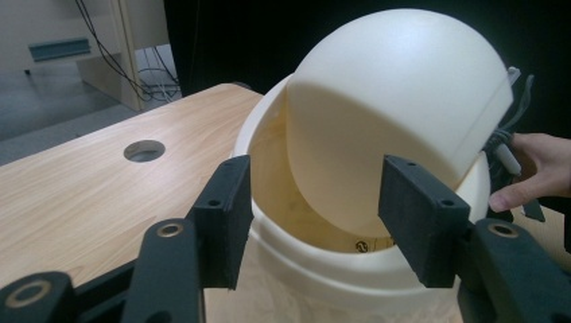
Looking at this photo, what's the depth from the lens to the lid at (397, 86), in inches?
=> Looks like 4.6 in.
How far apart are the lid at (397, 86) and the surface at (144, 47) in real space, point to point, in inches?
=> Around 64.2 in, point to point.
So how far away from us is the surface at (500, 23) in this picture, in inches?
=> Around 27.0 in.
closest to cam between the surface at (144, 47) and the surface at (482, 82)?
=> The surface at (482, 82).
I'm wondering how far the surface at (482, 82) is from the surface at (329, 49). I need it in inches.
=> My estimate is 2.6 in.
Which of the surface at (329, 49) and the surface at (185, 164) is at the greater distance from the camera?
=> Looks like the surface at (185, 164).
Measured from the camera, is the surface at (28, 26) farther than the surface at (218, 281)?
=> yes
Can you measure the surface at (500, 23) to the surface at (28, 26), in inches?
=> Roughly 59.5 in in a straight line.
